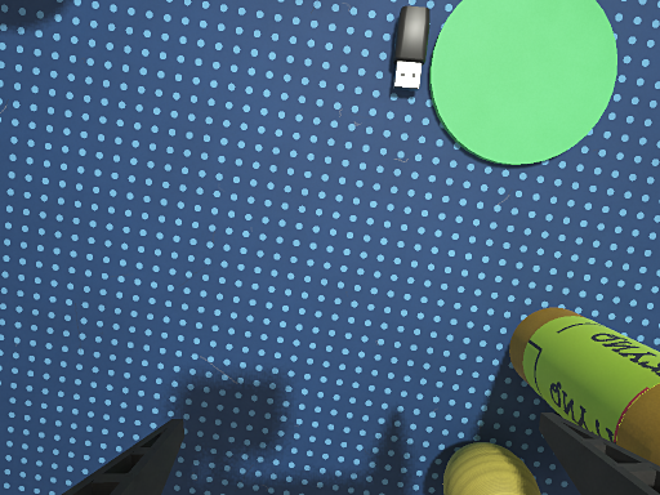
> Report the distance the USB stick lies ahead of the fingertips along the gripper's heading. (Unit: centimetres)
10.1
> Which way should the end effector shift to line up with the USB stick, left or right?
right
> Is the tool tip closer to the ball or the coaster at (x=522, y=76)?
ball
